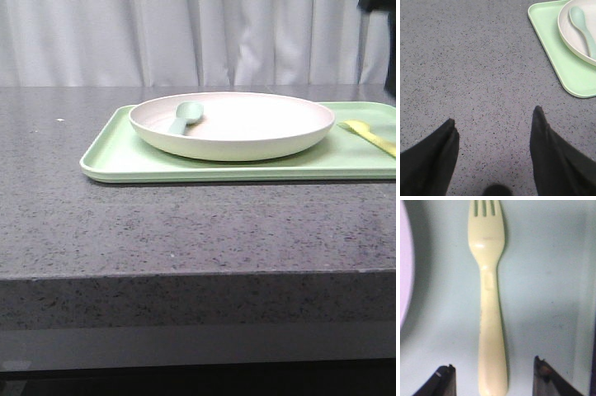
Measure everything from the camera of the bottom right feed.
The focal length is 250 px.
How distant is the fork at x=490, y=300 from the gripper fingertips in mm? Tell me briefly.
79 mm away.
